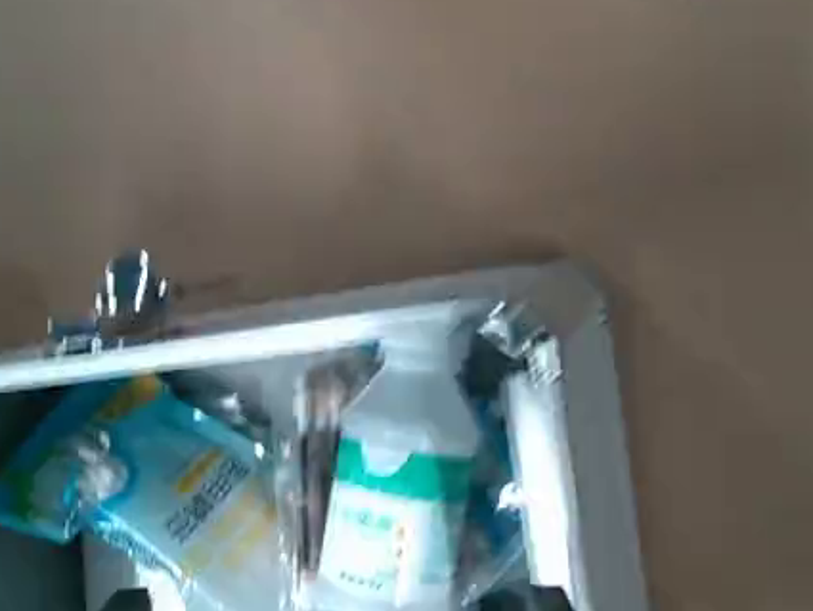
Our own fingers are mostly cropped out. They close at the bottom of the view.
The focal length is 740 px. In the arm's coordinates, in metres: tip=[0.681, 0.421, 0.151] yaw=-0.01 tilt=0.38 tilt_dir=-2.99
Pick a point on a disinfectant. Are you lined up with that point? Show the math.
Disinfectant: pixel (393, 508)
Going straight down, the gripper lands at: (451, 481)
Error right in the picture: about -0.015 m
Error up in the picture: about -0.007 m
Picture right, in the arm's axes = (cos(yaw), sin(yaw)) = (cos(-0.01), sin(-0.01)) = (1.000, -0.010)
Picture up, in the arm's axes = (-sin(yaw), cos(yaw)) = (0.010, 1.000)
Move = error right * picture right + error up * picture up = -0.015 * (1.000, -0.010) + (-0.007) * (0.010, 1.000) = (-0.015, -0.007) m
Target = tip + move = (0.681, 0.421) + (-0.015, -0.007) = (0.666, 0.414) m
Distance to move = sqrt((-0.015)^2 + (-0.007)^2) = 0.017 m
Lined up (within 0.02 m)? 0.017 < 0.02, so yes
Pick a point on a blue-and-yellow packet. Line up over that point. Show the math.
Blue-and-yellow packet: pixel (163, 489)
Going straight down, the gripper lands at: (451, 481)
Error right in the picture: about -0.123 m
Error up in the picture: about -0.026 m
Picture right, in the arm's axes = (cos(yaw), sin(yaw)) = (cos(-0.01), sin(-0.01)) = (1.000, -0.010)
Picture up, in the arm's axes = (-sin(yaw), cos(yaw)) = (0.010, 1.000)
Move = error right * picture right + error up * picture up = -0.123 * (1.000, -0.010) + (-0.026) * (0.010, 1.000) = (-0.123, -0.025) m
Target = tip + move = (0.681, 0.421) + (-0.123, -0.025) = (0.558, 0.396) m
Distance to move = sqrt((-0.123)^2 + (-0.025)^2) = 0.126 m
Lined up to begin with (within 0.02 m)? 0.126 >= 0.02, so no
